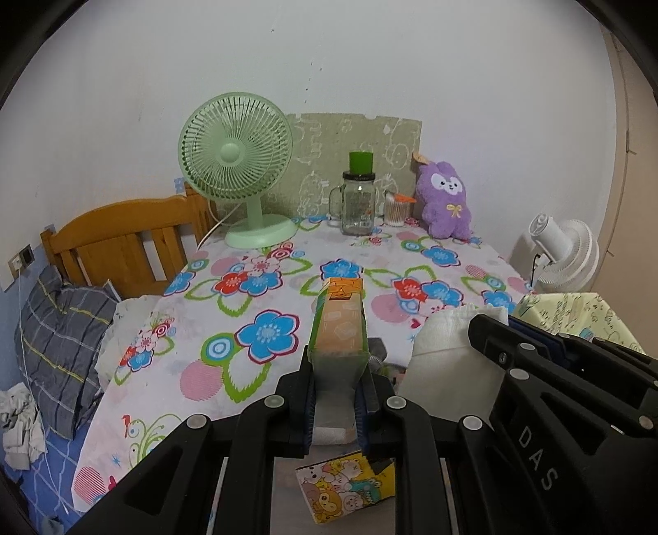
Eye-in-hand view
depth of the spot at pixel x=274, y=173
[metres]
Approximately 0.433 m.
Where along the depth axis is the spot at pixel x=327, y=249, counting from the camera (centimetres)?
51.5 cm, roughly.
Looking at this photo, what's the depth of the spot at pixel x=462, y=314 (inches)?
Looks like 5.2 in.
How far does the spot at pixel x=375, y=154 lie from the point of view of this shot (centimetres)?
The camera is 59.8 cm from the spot at pixel x=375, y=154.
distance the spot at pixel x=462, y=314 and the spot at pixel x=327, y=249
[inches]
The distance is about 15.9 in.
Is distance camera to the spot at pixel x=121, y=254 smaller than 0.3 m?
No.
